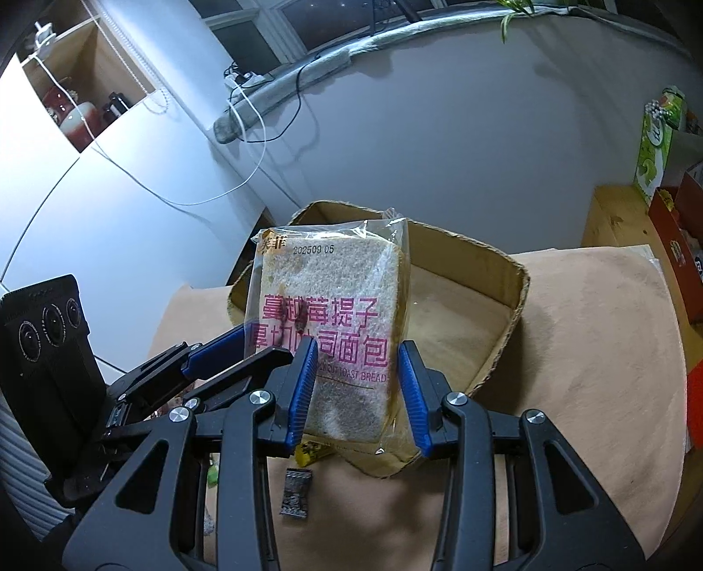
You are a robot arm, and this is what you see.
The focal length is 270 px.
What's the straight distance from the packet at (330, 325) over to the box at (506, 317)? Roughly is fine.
160 millimeters
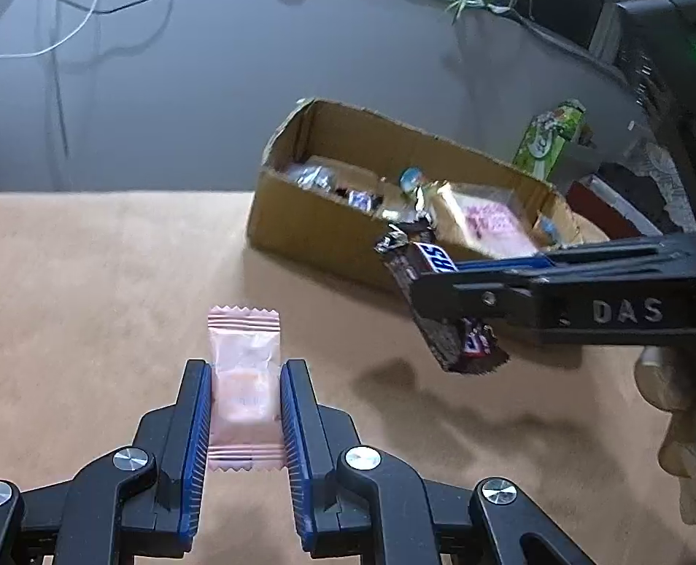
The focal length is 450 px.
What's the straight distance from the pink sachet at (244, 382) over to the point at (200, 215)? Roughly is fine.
225 millimeters
